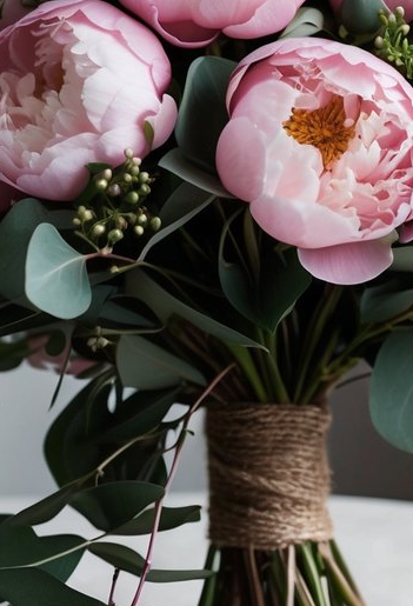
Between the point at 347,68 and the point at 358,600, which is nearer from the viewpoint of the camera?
the point at 347,68

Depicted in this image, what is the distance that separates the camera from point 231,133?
1.85 feet

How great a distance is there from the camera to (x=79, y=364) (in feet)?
2.70

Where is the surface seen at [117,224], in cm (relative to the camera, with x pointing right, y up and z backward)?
(-4, 3, -57)

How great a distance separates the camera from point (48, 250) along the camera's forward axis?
0.56 metres

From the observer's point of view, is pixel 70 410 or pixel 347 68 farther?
pixel 70 410

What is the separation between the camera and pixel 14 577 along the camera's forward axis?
1.97 feet

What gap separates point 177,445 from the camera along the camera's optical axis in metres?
0.65

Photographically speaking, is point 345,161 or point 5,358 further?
point 5,358

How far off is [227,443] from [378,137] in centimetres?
23

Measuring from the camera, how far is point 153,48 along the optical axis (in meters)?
0.59

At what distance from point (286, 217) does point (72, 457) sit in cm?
21

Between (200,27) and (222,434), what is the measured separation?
232 mm

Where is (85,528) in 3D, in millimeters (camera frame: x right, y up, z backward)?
(-97, -181, -1141)

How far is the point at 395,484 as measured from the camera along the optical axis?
207 centimetres

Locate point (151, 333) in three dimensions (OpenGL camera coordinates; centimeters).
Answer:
(-3, -1, -69)

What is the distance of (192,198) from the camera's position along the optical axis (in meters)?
0.60

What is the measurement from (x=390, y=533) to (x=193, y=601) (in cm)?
23

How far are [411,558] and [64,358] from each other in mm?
453

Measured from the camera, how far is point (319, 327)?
27.2 inches

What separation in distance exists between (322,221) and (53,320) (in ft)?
0.58
